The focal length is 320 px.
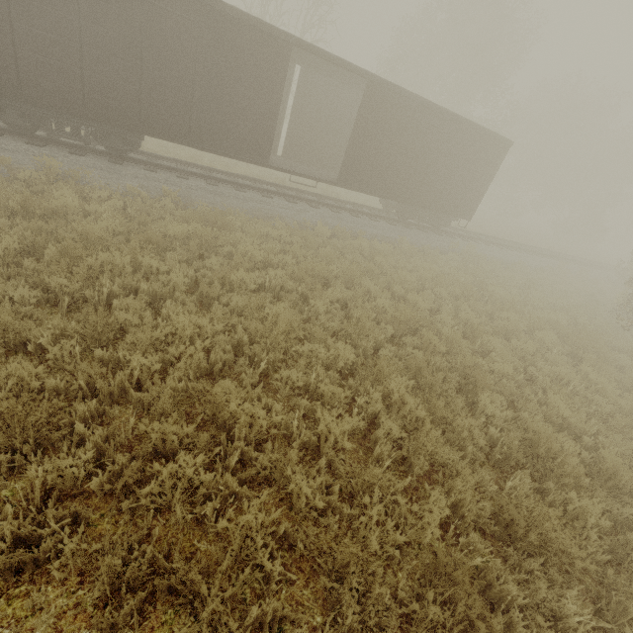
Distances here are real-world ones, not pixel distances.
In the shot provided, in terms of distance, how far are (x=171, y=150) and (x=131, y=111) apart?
809cm

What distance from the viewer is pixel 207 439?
3.53 m

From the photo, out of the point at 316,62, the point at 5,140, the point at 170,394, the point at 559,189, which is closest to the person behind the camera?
the point at 170,394

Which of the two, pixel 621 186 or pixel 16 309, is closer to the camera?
pixel 16 309

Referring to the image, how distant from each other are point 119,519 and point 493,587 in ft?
12.3

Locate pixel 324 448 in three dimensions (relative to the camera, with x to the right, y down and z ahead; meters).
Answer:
(0.11, 1.67, 4.00)

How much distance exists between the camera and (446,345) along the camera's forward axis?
7.30 meters

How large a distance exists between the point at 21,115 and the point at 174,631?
490 inches

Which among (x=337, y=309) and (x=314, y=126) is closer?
(x=337, y=309)

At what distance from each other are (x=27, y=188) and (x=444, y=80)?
3210 cm

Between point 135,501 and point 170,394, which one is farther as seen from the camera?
point 170,394

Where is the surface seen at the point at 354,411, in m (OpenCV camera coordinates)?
(0.54, 1.36, 4.50)

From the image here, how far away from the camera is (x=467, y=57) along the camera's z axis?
78.2 feet

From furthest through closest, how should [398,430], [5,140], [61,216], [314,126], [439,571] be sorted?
[314,126] > [5,140] > [61,216] > [398,430] > [439,571]

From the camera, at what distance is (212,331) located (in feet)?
16.1

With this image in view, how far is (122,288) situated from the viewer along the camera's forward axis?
17.4ft

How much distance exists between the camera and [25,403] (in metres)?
3.38

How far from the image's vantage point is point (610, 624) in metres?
3.36

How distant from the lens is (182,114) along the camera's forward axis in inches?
373

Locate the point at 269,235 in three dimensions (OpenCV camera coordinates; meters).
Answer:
(-1.46, -2.51, 9.87)

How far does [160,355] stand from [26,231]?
4.26 m
